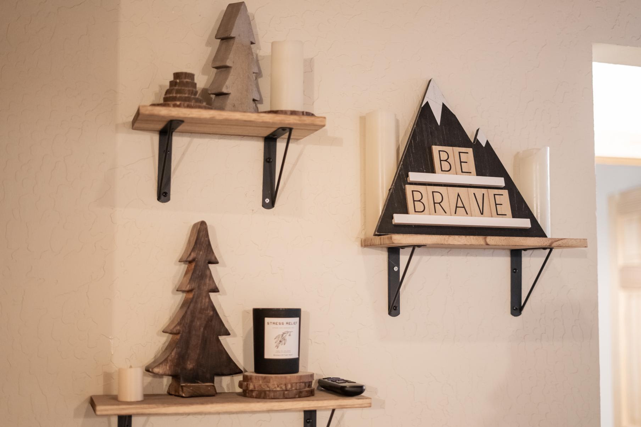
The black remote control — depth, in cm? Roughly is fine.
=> 143 cm.
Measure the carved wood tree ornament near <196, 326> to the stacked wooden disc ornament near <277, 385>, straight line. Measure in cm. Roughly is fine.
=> 15 cm.
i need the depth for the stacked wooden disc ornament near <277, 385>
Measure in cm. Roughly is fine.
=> 140 cm.
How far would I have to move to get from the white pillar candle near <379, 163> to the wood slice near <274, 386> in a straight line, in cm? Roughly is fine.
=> 40 cm.
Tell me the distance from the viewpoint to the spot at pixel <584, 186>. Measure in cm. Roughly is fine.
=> 169 cm.
